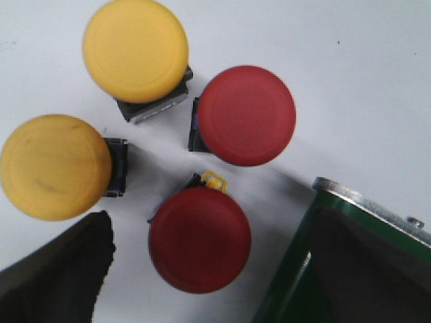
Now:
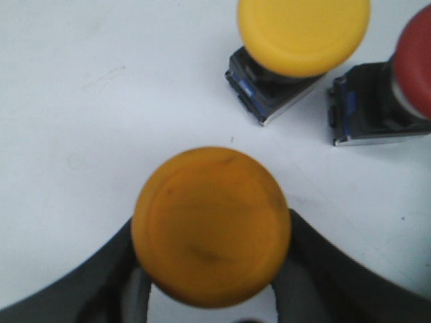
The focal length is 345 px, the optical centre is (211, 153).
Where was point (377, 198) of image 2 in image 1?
hidden
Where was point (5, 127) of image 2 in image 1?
out of view
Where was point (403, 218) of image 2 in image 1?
hidden
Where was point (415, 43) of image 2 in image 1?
[214, 95]
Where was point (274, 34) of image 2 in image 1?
[106, 63]
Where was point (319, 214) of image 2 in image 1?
hidden
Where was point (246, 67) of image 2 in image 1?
hidden
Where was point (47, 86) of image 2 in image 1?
out of view
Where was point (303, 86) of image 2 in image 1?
[158, 101]
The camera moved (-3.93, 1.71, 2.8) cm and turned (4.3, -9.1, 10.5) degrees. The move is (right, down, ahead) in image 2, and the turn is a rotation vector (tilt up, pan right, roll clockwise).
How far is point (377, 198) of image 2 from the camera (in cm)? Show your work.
In image 1: hidden, so can't triangulate
Estimated depth ≈ 16.8 cm
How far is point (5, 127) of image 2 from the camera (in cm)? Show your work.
In image 1: out of view, so can't triangulate
Estimated depth ≈ 18.1 cm
